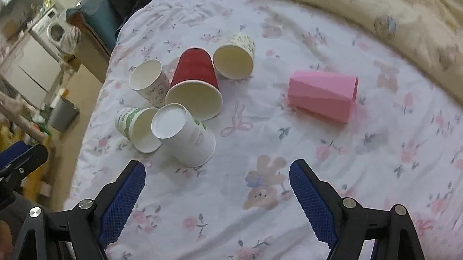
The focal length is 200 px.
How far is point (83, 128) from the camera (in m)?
1.239
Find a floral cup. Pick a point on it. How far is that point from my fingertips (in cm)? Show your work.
Where the fingertips would meet: pixel (218, 163), depth ~ 12.9 cm
Floral cup: pixel (149, 83), depth ~ 32.7 cm
Ahead = object depth - fingertip depth = 32.7 - 12.9 = 19.8 cm
Right of the fingertips ~ -11.5 cm
Down from the fingertips ~ -7.8 cm
Total distance = sqrt(ahead**2 + right**2 + down**2) = sqrt(19.8**2 + (-11.5)**2 + (-7.8)**2) = 24.2 cm
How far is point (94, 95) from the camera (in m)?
1.420
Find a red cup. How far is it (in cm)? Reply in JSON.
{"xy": [195, 83], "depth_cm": 28.0}
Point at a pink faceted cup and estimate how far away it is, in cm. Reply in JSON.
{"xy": [323, 94], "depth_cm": 23.3}
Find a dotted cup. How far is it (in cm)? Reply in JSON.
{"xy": [236, 57], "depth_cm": 32.5}
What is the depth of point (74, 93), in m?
1.622
